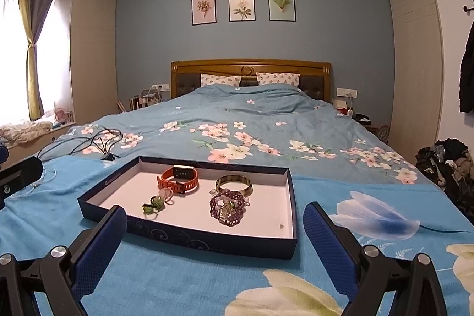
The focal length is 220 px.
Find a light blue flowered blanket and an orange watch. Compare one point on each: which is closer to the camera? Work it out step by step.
Light blue flowered blanket: pixel (162, 301), depth ≈ 16.3 cm
Orange watch: pixel (174, 183), depth ≈ 35.0 cm
Depths: 16.3 < 35.0
Closer: light blue flowered blanket
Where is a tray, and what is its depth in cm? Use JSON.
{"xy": [261, 221], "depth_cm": 27.9}
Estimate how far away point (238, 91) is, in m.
2.007
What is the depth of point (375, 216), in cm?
25.3
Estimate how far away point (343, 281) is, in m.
0.059
